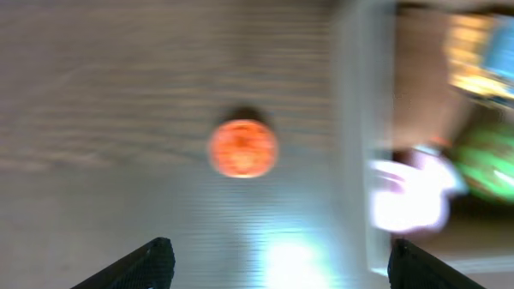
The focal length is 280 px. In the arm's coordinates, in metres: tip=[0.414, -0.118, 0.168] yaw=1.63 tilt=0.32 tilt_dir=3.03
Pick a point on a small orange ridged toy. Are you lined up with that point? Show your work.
Small orange ridged toy: pixel (242, 144)
Going straight down, the gripper lands at: (265, 168)
Gap right in the picture: about -0.019 m
Gap up in the picture: about 0.021 m
Picture right, in the arm's axes = (cos(yaw), sin(yaw)) = (cos(1.63), sin(1.63)) = (-0.059, 0.998)
Picture up, in the arm's axes = (-sin(yaw), cos(yaw)) = (-0.998, -0.059)
Move = gap right * picture right + gap up * picture up = -0.019 * (-0.059, 0.998) + 0.021 * (-0.998, -0.059) = (-0.020, -0.020) m
Target = tip + move = (0.414, -0.118) + (-0.020, -0.020) = (0.394, -0.138) m
Length of the move = sqrt((-0.020)^2 + (-0.020)^2) = 0.028 m
Lined up (within 0.02 m)? 0.028 >= 0.02, so no
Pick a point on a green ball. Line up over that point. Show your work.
Green ball: pixel (499, 154)
Going straight down, the gripper lands at: (265, 168)
Gap right in the picture: about 0.189 m
Gap up in the picture: about 0.016 m
Picture right, in the arm's axes = (cos(yaw), sin(yaw)) = (cos(1.63), sin(1.63)) = (-0.059, 0.998)
Picture up, in the arm's axes = (-sin(yaw), cos(yaw)) = (-0.998, -0.059)
Move = gap right * picture right + gap up * picture up = 0.189 * (-0.059, 0.998) + 0.016 * (-0.998, -0.059) = (-0.027, 0.188) m
Target = tip + move = (0.414, -0.118) + (-0.027, 0.188) = (0.387, 0.070) m
Length of the move = sqrt((-0.027)^2 + 0.188^2) = 0.190 m
Lined up to begin with (within 0.02 m)? 0.190 >= 0.02, so no
